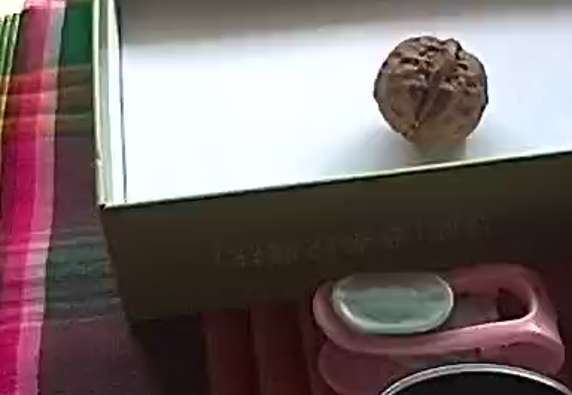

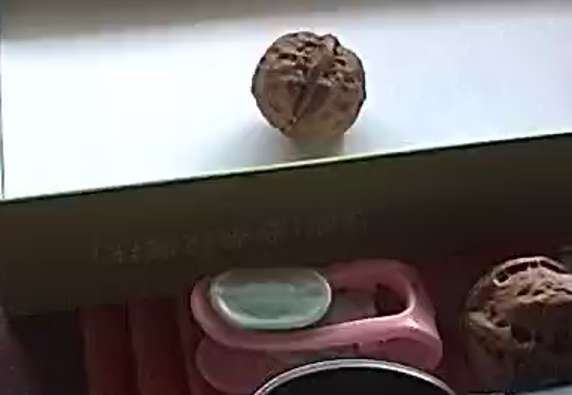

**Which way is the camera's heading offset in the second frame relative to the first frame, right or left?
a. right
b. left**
a.

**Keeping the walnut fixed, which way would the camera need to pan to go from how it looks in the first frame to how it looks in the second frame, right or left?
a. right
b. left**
a.

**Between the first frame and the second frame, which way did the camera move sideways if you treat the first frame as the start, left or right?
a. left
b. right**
b.

